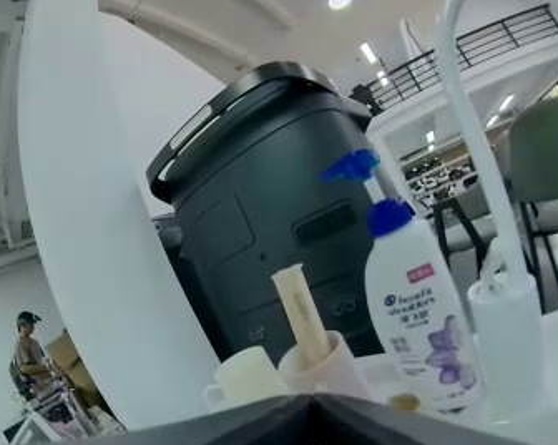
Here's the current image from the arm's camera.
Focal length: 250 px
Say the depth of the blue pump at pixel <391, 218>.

Somewhere near 182 mm.

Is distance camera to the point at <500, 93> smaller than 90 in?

Nope.

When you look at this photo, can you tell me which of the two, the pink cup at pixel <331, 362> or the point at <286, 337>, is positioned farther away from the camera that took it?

The point at <286, 337> is the farther one.

